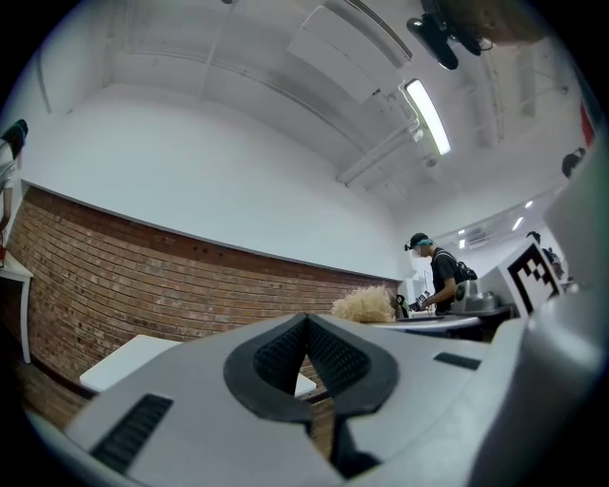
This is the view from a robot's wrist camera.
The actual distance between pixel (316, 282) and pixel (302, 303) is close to 0.28 meters.
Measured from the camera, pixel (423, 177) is 2.43 meters away.
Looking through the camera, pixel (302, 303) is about 1.31 meters away.
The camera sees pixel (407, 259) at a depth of 2.63 meters.
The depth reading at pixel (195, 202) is 0.90 meters.
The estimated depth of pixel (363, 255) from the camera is 1.90 meters.
